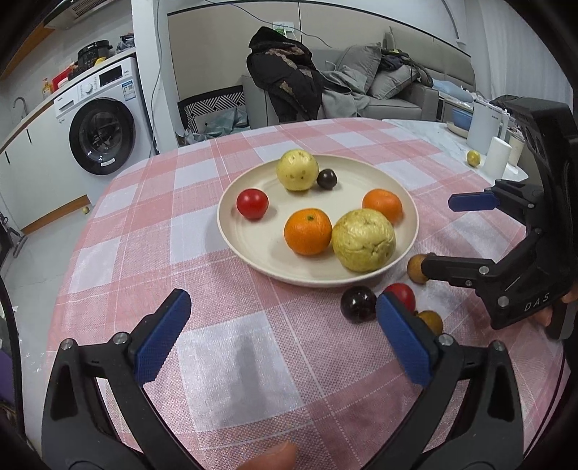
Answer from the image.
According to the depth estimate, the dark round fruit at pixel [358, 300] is 13.3 centimetres from the camera.
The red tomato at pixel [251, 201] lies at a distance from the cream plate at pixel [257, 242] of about 4.1 centimetres.
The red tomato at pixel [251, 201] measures 3.1 centimetres across.
